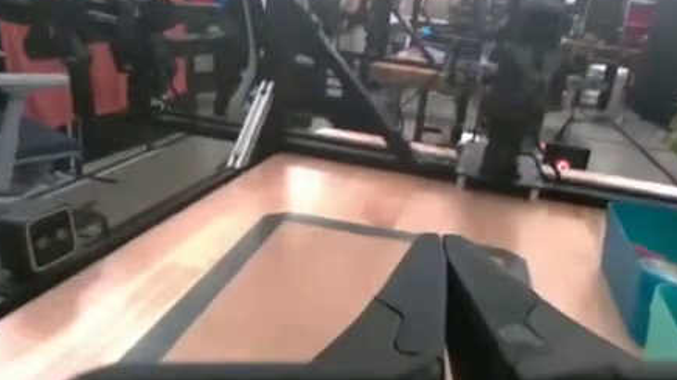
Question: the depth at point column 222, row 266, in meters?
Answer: around 0.479 meters

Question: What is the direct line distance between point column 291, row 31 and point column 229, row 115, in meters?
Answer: around 0.218 meters

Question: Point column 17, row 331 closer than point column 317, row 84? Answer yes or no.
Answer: yes

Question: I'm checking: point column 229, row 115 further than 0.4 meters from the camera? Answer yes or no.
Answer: yes

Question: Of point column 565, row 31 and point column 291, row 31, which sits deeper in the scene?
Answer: point column 291, row 31

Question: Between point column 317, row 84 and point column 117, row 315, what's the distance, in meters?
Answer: around 0.504 meters

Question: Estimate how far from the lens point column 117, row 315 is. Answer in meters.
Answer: around 0.402 meters

